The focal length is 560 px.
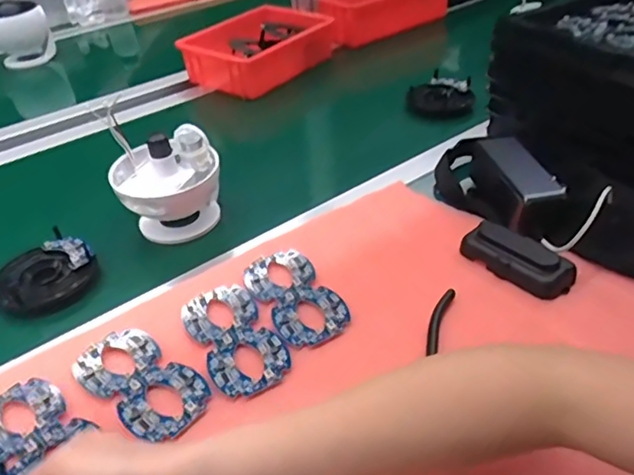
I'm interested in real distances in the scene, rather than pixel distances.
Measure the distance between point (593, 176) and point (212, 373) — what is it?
1.615 ft

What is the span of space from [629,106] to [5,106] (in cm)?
119.0

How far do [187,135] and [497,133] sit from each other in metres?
0.441

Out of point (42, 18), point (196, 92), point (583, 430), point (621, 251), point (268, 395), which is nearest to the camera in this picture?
point (583, 430)

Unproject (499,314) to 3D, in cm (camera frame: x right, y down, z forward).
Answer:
(16.9, 7.1, 51.5)

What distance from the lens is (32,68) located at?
1191mm

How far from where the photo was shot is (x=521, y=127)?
753 millimetres

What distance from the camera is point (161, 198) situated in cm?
60.8

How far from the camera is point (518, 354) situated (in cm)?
32.9

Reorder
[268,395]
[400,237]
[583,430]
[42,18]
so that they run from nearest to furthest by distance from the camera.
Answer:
[583,430], [268,395], [400,237], [42,18]

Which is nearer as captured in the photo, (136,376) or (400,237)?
(136,376)

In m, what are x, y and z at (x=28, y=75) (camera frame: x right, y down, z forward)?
(-0.609, -0.342, 1.202)

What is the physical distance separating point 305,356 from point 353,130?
2.640 ft

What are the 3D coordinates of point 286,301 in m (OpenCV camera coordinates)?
(-0.029, 0.060, 0.527)

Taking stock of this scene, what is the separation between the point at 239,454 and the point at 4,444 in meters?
0.223

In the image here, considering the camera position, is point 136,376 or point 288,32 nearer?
point 136,376

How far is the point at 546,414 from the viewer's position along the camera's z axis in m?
0.309

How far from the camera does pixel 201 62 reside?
3.161 ft

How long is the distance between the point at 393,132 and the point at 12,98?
0.813 m

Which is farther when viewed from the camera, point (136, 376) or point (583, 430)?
point (136, 376)

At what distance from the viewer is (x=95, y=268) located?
1.984 feet

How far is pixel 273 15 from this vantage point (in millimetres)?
1122

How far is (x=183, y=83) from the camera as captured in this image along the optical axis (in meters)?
1.033
